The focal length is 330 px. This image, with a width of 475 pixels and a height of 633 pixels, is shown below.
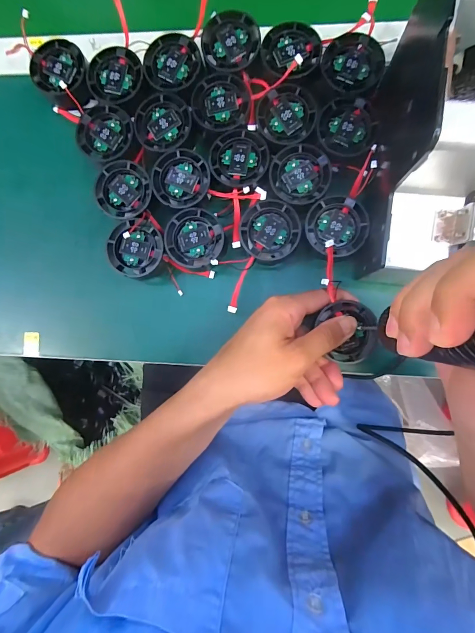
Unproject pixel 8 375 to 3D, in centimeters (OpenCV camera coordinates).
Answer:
(-52.4, 13.6, 76.4)

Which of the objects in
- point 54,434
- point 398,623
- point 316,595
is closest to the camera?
point 398,623

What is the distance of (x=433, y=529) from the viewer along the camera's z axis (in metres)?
0.272

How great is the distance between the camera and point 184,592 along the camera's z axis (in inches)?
7.66

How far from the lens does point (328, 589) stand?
0.695ft

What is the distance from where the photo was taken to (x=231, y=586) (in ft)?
0.675

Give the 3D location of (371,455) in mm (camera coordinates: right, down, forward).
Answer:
(154, 159, 378)

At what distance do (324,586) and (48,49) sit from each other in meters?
0.490

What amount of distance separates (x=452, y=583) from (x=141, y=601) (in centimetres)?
20.0

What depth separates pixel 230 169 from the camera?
293 mm

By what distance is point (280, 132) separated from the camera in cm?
29.2

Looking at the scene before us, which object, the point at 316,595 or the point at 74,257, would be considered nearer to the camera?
the point at 316,595

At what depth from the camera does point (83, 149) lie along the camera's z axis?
308 millimetres

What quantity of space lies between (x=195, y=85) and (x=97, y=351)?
0.280m

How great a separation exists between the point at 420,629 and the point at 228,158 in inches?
13.78

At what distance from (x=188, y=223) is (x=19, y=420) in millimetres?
798

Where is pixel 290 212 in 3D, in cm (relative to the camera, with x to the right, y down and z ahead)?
(4.6, -9.1, 28.6)

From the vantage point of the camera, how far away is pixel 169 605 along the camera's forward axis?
186 mm

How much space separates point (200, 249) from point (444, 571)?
0.302 meters

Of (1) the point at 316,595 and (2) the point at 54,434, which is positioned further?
(2) the point at 54,434

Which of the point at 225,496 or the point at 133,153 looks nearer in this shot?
the point at 225,496

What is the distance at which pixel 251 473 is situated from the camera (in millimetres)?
324

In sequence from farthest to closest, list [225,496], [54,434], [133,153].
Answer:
[54,434]
[133,153]
[225,496]
